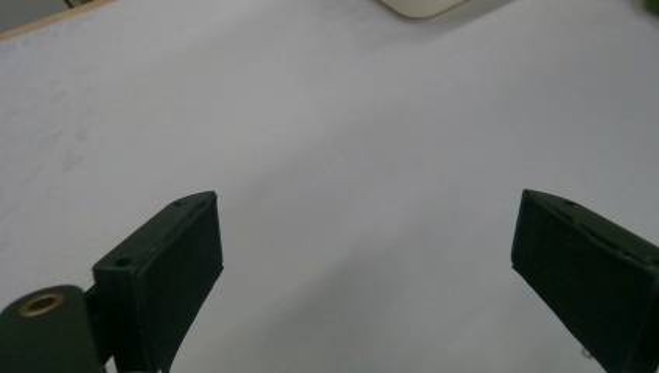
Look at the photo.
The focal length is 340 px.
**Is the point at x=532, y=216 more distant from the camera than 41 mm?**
Yes

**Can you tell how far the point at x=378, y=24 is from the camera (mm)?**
242 mm

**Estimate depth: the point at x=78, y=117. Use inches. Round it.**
9 in

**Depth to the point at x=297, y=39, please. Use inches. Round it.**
9 in

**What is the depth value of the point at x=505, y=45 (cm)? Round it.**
22 cm

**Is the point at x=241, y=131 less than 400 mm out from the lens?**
Yes

